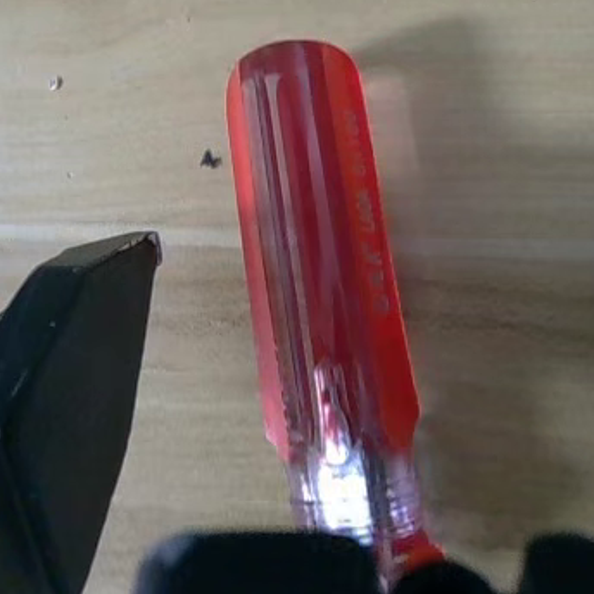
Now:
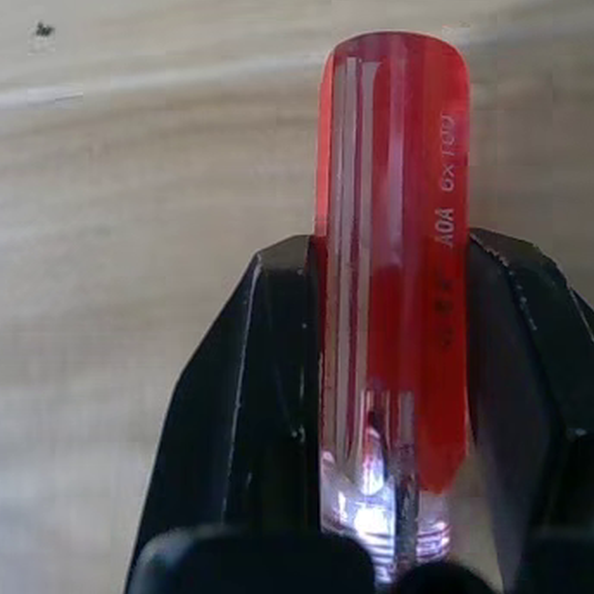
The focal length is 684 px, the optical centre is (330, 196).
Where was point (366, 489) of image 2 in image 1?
moved
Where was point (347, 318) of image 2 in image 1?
moved
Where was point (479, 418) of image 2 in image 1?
on the gripper
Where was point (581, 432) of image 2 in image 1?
on the gripper
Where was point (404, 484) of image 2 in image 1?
moved
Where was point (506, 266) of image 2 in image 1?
on the gripper
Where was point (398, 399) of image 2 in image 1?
moved
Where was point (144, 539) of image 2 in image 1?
on the gripper
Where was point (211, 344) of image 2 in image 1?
on the gripper
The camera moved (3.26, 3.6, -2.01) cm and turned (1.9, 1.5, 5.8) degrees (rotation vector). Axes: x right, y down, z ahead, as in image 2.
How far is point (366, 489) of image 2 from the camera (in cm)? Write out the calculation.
In image 1: it moved, so can't triangulate
Estimated depth ~ 9.1 cm
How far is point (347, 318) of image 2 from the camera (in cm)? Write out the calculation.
In image 1: it moved, so can't triangulate
Estimated depth ~ 9.3 cm
